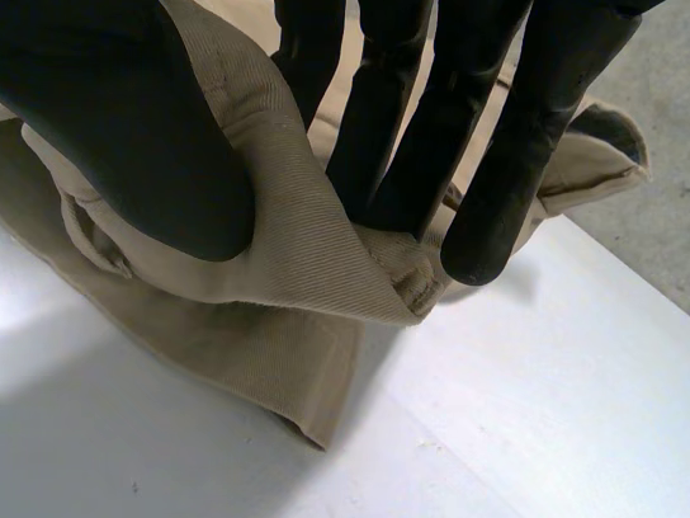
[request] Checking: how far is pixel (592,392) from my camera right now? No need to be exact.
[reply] Pixel (592,392) sits about 30 cm away.
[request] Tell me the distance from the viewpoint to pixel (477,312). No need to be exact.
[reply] Maybe 29 cm.
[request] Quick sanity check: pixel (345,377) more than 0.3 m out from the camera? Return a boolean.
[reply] False
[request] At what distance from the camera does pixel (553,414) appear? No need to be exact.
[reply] Roughly 26 cm from the viewpoint.
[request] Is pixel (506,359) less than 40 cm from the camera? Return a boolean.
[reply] True
